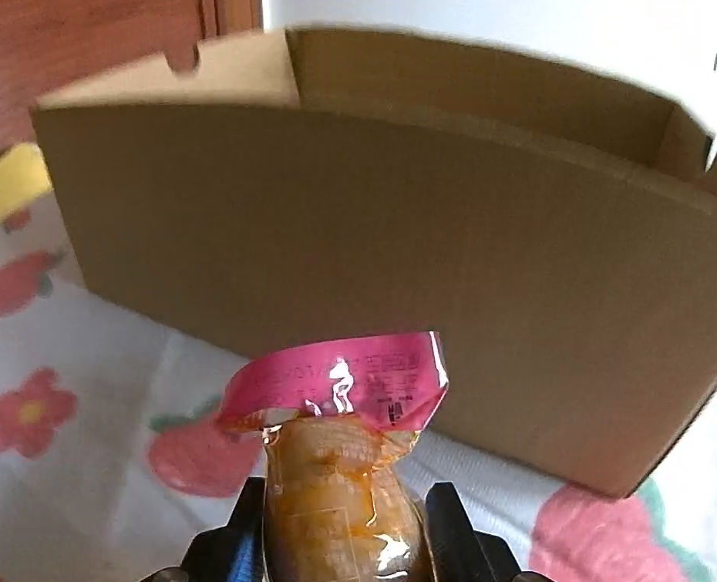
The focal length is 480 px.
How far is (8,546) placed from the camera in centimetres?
12.7

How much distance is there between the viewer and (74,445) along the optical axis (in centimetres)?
16.9

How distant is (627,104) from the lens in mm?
265

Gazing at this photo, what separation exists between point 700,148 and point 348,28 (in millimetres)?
261

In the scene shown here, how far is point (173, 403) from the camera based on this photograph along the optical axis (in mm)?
190

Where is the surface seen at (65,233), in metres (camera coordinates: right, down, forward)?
(-0.226, -0.053, 0.320)

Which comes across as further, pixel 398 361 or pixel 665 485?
pixel 665 485

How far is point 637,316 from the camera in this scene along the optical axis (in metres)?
0.113

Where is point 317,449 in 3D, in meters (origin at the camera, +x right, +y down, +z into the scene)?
(-0.008, 0.032, 0.092)

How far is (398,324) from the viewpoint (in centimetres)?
15.7

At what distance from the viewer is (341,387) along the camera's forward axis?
0.338 ft

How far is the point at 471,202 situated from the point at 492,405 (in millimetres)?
75

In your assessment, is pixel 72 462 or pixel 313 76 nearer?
pixel 72 462

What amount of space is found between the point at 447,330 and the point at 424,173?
52 mm

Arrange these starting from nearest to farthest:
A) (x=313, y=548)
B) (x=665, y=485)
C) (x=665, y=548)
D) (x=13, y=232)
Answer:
1. (x=313, y=548)
2. (x=665, y=548)
3. (x=665, y=485)
4. (x=13, y=232)

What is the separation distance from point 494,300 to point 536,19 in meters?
1.806

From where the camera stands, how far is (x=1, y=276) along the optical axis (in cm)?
27.7

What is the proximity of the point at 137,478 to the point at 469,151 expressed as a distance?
161mm

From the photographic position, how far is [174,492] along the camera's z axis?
15.6cm

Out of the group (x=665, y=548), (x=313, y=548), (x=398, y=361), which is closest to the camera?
(x=313, y=548)

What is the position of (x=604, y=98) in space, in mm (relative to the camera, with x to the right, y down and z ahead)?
(162, -135, 271)

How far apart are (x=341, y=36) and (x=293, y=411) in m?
0.326
